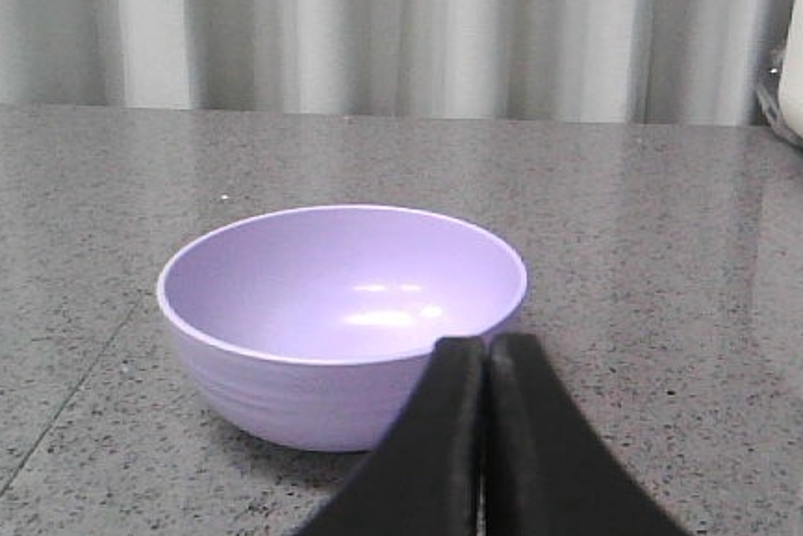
camera depth of the bowl at (308, 314): 389 mm
required lateral move for the bowl at (308, 314): left
